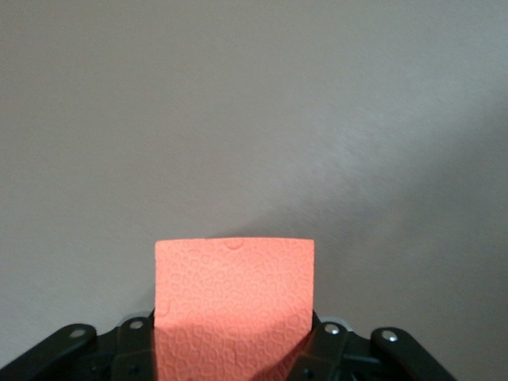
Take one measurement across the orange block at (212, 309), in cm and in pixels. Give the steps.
Real size ≈ 5.8 cm
Endpoints: (155, 309), (312, 309)
Size in pixels = 312 − 155 = 157 px
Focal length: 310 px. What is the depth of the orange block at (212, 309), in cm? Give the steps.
Depth = focal length × real size / size in pixels = 310 × 5.8 / 157 = 11.5 cm
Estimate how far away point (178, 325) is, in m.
0.109
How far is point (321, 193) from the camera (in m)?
0.194
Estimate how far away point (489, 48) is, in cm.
22.3
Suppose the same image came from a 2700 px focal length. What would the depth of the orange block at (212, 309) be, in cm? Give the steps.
Depth = focal length × real size / size in pixels = 2700 × 5.8 / 157 = 99.7 cm
